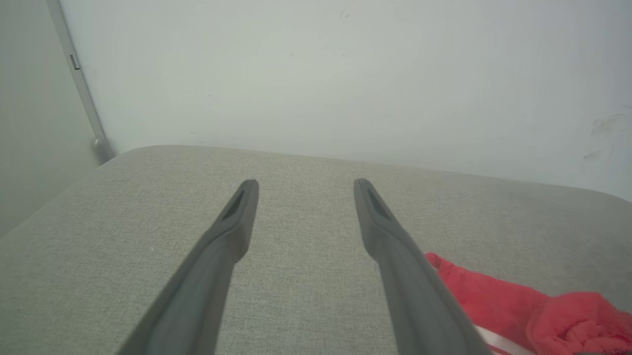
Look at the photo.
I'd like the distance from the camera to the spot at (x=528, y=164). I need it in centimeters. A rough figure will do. The spot at (x=528, y=164) sits about 67 cm away.
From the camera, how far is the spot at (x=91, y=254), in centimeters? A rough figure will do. It's roughly 25 cm from the lens.
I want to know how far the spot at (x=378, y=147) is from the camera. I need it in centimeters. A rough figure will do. Maybe 67 cm.
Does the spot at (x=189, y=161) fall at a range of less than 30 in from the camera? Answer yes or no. yes
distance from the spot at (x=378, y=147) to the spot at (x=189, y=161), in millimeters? Around 472 mm, point to point.
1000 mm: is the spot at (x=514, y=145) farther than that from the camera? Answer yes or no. no
